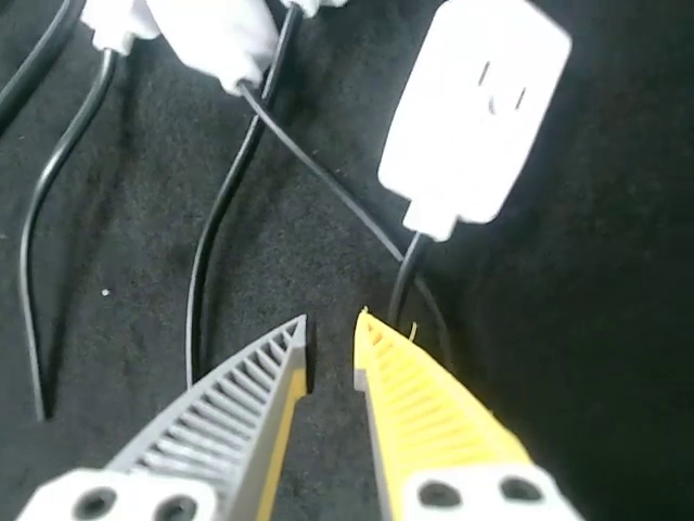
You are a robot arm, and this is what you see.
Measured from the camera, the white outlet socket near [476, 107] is 119 millimeters away.
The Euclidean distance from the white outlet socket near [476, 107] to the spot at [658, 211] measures 53 millimeters.
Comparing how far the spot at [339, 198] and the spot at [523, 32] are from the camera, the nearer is the spot at [523, 32].
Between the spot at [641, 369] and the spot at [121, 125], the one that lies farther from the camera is the spot at [121, 125].
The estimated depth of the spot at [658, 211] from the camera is 123 millimeters.
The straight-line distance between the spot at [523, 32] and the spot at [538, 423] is 98 millimeters.
